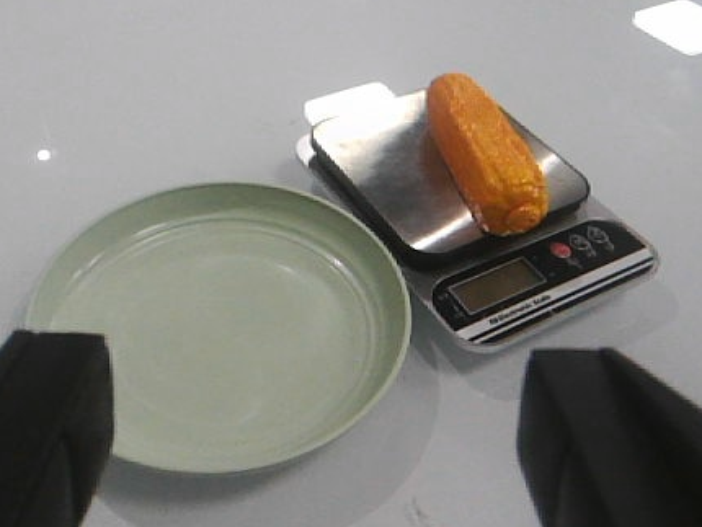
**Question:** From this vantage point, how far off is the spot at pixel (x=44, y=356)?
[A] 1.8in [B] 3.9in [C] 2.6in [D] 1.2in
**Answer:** [B] 3.9in

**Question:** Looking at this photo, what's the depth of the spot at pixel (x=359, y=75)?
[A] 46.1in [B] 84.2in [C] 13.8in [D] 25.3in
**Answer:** [D] 25.3in

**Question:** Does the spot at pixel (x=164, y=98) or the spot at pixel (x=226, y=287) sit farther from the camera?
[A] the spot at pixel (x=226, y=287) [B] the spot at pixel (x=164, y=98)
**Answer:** [B] the spot at pixel (x=164, y=98)

